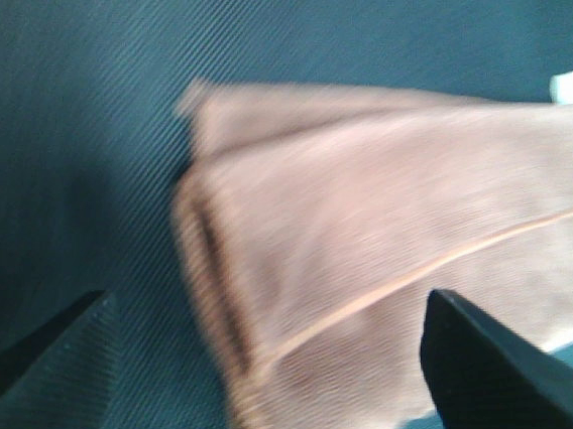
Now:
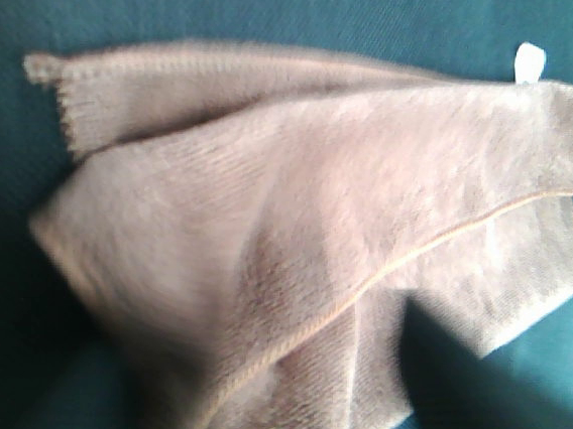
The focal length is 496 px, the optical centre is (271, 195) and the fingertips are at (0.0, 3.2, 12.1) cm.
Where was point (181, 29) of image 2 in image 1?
[301, 75]
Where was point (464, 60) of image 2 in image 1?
[512, 87]
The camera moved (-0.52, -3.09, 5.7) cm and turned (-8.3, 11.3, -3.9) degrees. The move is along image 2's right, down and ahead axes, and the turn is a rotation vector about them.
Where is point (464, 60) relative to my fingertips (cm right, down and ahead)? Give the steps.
Match in image 1: (512, 87)
Lens distortion: small
Corrected for the turn = (512, 87) rotated by (8.3, -11.3, 3.9) degrees = (416, 33)
Disparity in x = 416 - 464 = -48 px
Pixels from centre = 416 - 271 = 145 px
Depth = (focal length * move right - pixels from centre * move ahead) / disparity = (496 * (-0.52) - 145 * 5.7) / (-48) = (-257.92 - 826.5) / (-48) = -1084.42 / (-48) = 22.6 cm
Right of the camera = (x - centre x) * depth / focal length = (464 - 271) * 22.6 / 496 = 8.8 cm
Down from the camera = (y - centre y) * depth / focal length = (60 - 195) * 22.6 / 496 = -6.2 cm
Offset = (right, down, depth) - fingertips = (8.8, -6.2, 22.6) - (0.0, 3.2, 12.1) = (8.8, -9.4, 10.5) cm
Would closing now pinch that exact spot? no
